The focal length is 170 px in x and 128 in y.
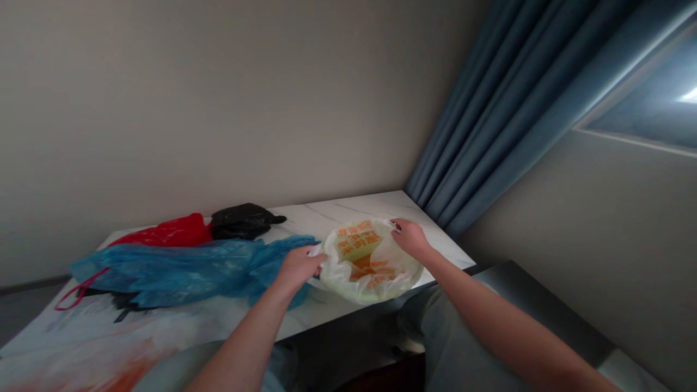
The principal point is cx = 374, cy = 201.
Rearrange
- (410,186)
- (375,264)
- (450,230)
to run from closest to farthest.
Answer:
1. (375,264)
2. (450,230)
3. (410,186)

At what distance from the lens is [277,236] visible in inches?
25.80

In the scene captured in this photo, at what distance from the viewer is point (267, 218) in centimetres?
61.3

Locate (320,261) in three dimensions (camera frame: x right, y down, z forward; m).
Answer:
(-0.118, 0.173, 0.374)

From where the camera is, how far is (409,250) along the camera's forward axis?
399 mm

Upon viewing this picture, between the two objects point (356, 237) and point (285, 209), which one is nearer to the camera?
point (356, 237)

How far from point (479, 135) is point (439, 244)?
0.560m

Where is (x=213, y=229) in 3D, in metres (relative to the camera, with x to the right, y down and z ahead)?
(-0.525, 0.123, 0.558)

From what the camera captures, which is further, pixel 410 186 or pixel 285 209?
pixel 410 186

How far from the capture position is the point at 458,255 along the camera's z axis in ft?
2.325

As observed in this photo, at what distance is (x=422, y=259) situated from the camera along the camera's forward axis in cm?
37.7

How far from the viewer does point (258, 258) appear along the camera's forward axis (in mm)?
573

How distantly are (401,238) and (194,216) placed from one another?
736mm

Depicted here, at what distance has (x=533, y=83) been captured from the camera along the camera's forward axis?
1.265 feet

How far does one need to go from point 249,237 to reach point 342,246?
343 millimetres

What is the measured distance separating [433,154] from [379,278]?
0.640 m

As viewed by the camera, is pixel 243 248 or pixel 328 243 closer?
pixel 328 243

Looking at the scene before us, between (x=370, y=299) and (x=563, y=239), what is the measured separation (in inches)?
25.63

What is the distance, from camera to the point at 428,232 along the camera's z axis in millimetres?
778

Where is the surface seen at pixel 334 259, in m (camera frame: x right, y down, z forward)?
(-0.094, 0.181, 0.399)

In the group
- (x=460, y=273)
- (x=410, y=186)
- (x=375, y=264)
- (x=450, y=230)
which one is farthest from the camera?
(x=410, y=186)

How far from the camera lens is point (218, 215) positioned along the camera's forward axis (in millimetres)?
581

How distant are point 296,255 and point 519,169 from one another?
2.152 ft
